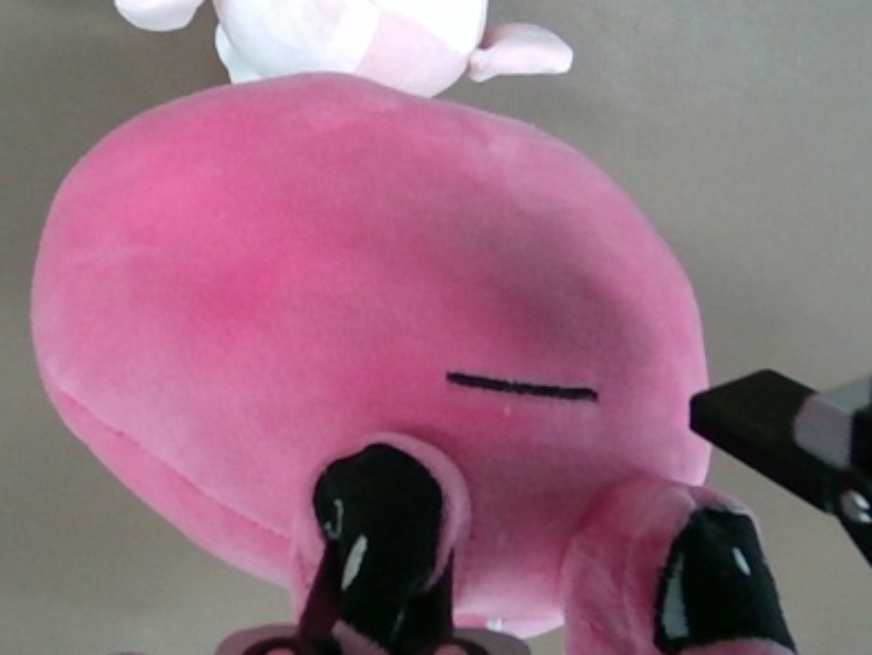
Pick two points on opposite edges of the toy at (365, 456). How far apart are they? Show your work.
True size ≈ 12.6 cm
Opposite edges: (167, 516), (701, 356)
Size in pixels = sqrt((701 - 167)^2 + (516 - 356)^2) = 557 px
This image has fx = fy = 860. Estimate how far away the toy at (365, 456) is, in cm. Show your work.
Depth = focal length * true size / size in pixels = 860 * 12.6 / 557 = 19.5 cm
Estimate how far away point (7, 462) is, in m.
0.496
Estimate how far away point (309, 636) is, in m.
0.126
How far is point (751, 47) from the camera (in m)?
0.506
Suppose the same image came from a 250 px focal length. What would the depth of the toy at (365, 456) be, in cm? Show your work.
Depth = focal length * true size / size in pixels = 250 * 12.6 / 557 = 5.7 cm
